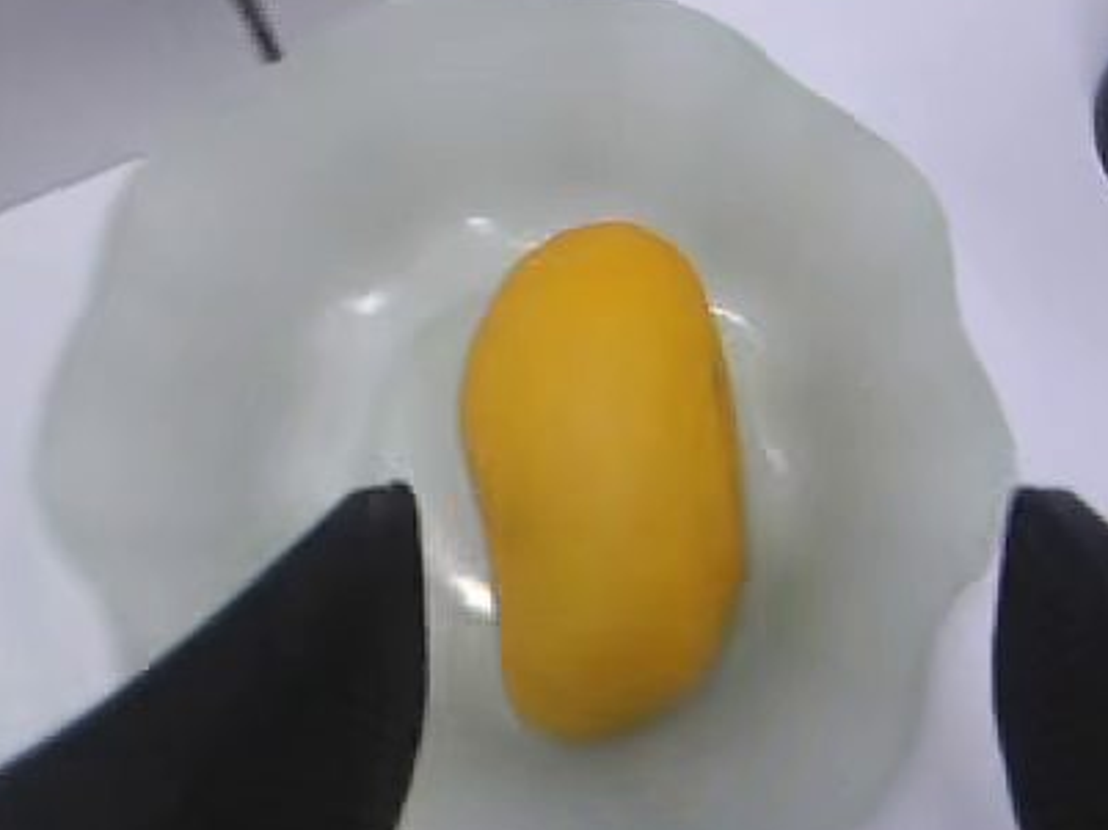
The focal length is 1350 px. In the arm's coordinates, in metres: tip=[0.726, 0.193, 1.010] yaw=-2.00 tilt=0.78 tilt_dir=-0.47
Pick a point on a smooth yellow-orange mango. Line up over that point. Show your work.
Smooth yellow-orange mango: at (602, 475)
Going straight down, the gripper lands at: (658, 742)
Error right in the image ≈ -0.014 m
Error up in the image ≈ 0.054 m
Image right, in the arm's axes = (cos(yaw), sin(yaw)) = (cos(-2.00), sin(-2.00)) = (-0.416, -0.909)
Image up, in the arm's axes = (-sin(yaw), cos(yaw)) = (0.909, -0.416)
Move = error right × image right + error up × image up = -0.014 × (-0.416, -0.909) + 0.054 × (0.909, -0.416) = (0.055, -0.010) m
Target = tip + move = (0.726, 0.193) + (0.055, -0.010) = (0.781, 0.183) m
Length of the move = √(0.055² + (-0.010)²) = 0.056 m
Already lined up (within 0.02 m)? 0.056 ≥ 0.02, so no
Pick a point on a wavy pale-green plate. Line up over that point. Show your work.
Wavy pale-green plate: at (208, 299)
Going straight down, the gripper lands at: (658, 742)
Error right in the image ≈ -0.109 m
Error up in the image ≈ 0.096 m
Image right, in the arm's axes = (cos(yaw), sin(yaw)) = (cos(-2.00), sin(-2.00)) = (-0.416, -0.909)
Image up, in the arm's axes = (-sin(yaw), cos(yaw)) = (0.909, -0.416)
Move = error right × image right + error up × image up = -0.109 × (-0.416, -0.909) + 0.096 × (0.909, -0.416) = (0.133, 0.059) m
Target = tip + move = (0.726, 0.193) + (0.133, 0.059) = (0.859, 0.252) m
Length of the move = √(0.133² + 0.059²) = 0.145 m
Already lined up (within 0.02 m)? 0.145 ≥ 0.02, so no
